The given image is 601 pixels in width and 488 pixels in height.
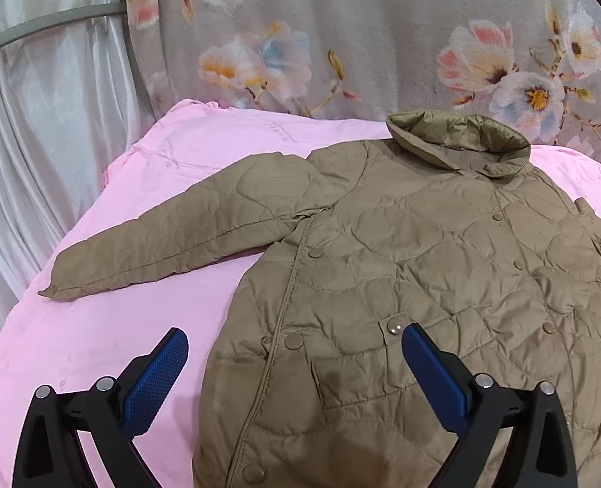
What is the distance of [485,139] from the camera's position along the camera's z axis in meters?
0.342

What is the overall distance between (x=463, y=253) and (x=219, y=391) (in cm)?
23.1

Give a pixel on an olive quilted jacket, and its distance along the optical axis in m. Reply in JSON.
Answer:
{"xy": [400, 272], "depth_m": 0.205}

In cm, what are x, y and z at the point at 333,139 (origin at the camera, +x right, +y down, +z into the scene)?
(6.3, -19.7, 46.4)

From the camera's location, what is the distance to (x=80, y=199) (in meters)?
0.373

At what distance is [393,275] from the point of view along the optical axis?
204 mm

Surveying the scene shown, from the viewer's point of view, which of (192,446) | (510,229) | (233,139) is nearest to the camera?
(192,446)

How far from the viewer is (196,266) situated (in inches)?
10.43

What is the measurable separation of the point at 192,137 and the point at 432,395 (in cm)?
51.6

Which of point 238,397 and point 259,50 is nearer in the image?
point 238,397

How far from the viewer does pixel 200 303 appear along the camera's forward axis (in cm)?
23.5

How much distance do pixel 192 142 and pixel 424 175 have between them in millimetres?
399

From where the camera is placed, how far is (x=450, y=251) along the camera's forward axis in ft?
0.702

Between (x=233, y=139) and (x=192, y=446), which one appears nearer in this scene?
(x=192, y=446)

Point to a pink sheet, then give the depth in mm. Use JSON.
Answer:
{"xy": [93, 336], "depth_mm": 203}

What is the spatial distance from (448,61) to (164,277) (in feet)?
1.990

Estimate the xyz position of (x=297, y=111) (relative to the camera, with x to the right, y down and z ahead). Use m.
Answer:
(-0.006, -0.313, 0.560)

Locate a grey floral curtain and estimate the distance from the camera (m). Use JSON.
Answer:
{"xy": [378, 38], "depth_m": 0.369}

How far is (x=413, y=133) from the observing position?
0.378m

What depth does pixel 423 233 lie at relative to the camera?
237mm
